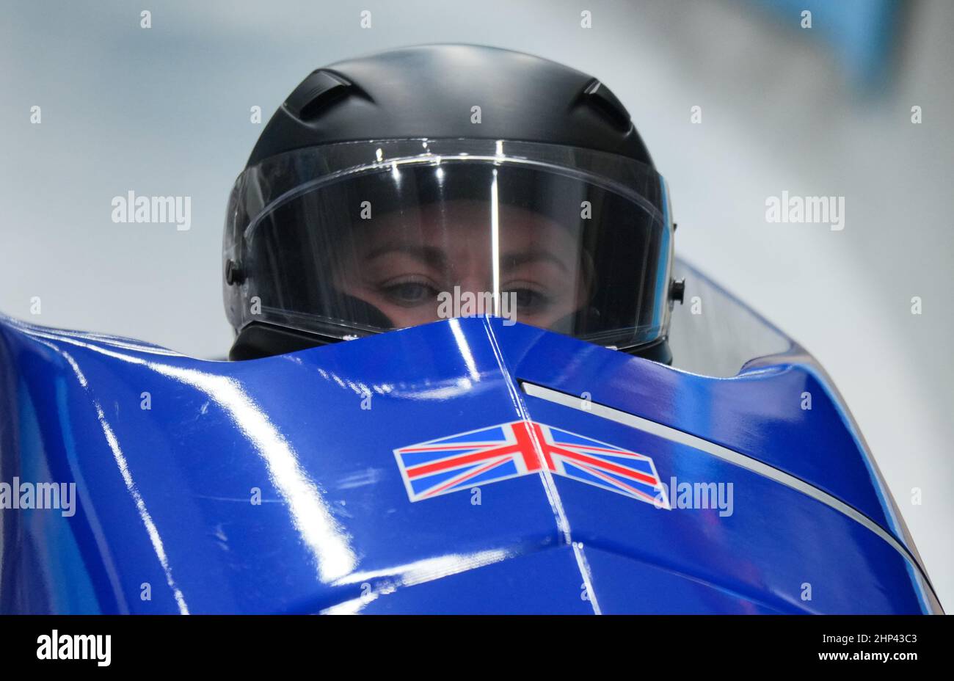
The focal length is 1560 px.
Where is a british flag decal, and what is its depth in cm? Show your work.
Position in the image: (525, 459)
Endpoints: (396, 457), (654, 467)
Apparent size = √((654 − 396)² + (467 − 457)²) = 258 px
Physical size ≈ 12.1 cm
Distance = focal length × physical size ÷ apparent size = 1560 × 12.1 ÷ 258 = 73.2 cm
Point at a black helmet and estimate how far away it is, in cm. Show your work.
Position in the image: (448, 205)
Endpoints: (231, 209), (666, 201)
Apparent size = √((666 − 231)² + (209 − 201)²) = 435 px
Physical size ≈ 26.9 cm
Distance = focal length × physical size ÷ apparent size = 1560 × 26.9 ÷ 435 = 96.5 cm
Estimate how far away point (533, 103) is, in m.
1.006
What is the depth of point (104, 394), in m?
0.773
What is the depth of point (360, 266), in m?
0.929
